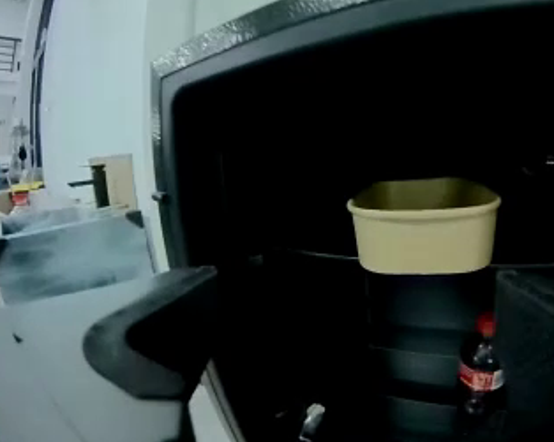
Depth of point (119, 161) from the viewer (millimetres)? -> Approximately 1054 millimetres
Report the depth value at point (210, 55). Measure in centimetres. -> Approximately 15.2 centimetres
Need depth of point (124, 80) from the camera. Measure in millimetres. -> Approximately 979 millimetres
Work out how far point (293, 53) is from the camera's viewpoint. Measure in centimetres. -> Approximately 11.8 centimetres
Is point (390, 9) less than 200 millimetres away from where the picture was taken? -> Yep
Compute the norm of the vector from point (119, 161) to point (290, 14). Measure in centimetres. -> Approximately 115.4 centimetres
